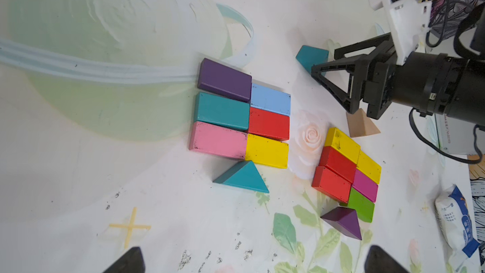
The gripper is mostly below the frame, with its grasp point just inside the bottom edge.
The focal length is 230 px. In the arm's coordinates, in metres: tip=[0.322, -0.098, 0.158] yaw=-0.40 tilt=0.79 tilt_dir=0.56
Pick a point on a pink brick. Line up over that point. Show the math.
Pink brick: pixel (218, 141)
Spot straight below the gripper: (181, 208)
Gap right in the image ≈ 0.033 m
Gap up in the image ≈ 0.064 m
Image right, in the arm's axes = (cos(yaw), sin(yaw)) = (cos(-0.40), sin(-0.40)) = (0.921, -0.389)
Image up, in the arm's axes = (-sin(yaw), cos(yaw)) = (0.389, 0.921)
Move = gap right × image right + gap up × image up = 0.033 × (0.921, -0.389) + 0.064 × (0.389, 0.921) = (0.055, 0.046) m
Goal = tip + move = (0.322, -0.098) + (0.055, 0.046) = (0.377, -0.052) m
Length of the move = √(0.055² + 0.046²) = 0.072 m
Already lined up (within 0.02 m)? 0.072 ≥ 0.02, so no
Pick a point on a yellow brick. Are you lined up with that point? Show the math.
Yellow brick: pixel (268, 152)
Spot straight below the gripper: (181, 208)
Gap right in the image ≈ 0.095 m
Gap up in the image ≈ 0.054 m
Image right, in the arm's axes = (cos(yaw), sin(yaw)) = (cos(-0.40), sin(-0.40)) = (0.921, -0.389)
Image up, in the arm's axes = (-sin(yaw), cos(yaw)) = (0.389, 0.921)
Move = gap right × image right + gap up × image up = 0.095 × (0.921, -0.389) + 0.054 × (0.389, 0.921) = (0.109, 0.013) m
Goal = tip + move = (0.322, -0.098) + (0.109, 0.013) = (0.431, -0.085) m
Length of the move = √(0.109² + 0.013²) = 0.110 m
Lined up (within 0.02 m)? 0.110 ≥ 0.02, so no
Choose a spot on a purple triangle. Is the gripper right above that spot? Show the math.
Purple triangle: pixel (341, 218)
Spot straight below the gripper: (181, 208)
Gap right in the image ≈ 0.202 m
Gap up in the image ≈ -0.025 m
Image right, in the arm's axes = (cos(yaw), sin(yaw)) = (cos(-0.40), sin(-0.40)) = (0.921, -0.389)
Image up, in the arm's axes = (-sin(yaw), cos(yaw)) = (0.389, 0.921)
Move = gap right × image right + gap up × image up = 0.202 × (0.921, -0.389) + (-0.025) × (0.389, 0.921) = (0.176, -0.102) m
Goal = tip + move = (0.322, -0.098) + (0.176, -0.102) = (0.498, -0.200) m
Length of the move = √(0.176² + (-0.102)²) = 0.203 m
Lined up (within 0.02 m)? 0.203 ≥ 0.02, so no
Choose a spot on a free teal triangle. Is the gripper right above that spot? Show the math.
Free teal triangle: pixel (241, 176)
Spot straight below the gripper: (181, 208)
Gap right in the image ≈ 0.053 m
Gap up in the image ≈ 0.030 m
Image right, in the arm's axes = (cos(yaw), sin(yaw)) = (cos(-0.40), sin(-0.40)) = (0.921, -0.389)
Image up, in the arm's axes = (-sin(yaw), cos(yaw)) = (0.389, 0.921)
Move = gap right × image right + gap up × image up = 0.053 × (0.921, -0.389) + 0.030 × (0.389, 0.921) = (0.060, 0.007) m
Goal = tip + move = (0.322, -0.098) + (0.060, 0.007) = (0.382, -0.091) m
Length of the move = √(0.060² + 0.007²) = 0.060 m
Lined up (within 0.02 m)? 0.060 ≥ 0.02, so no
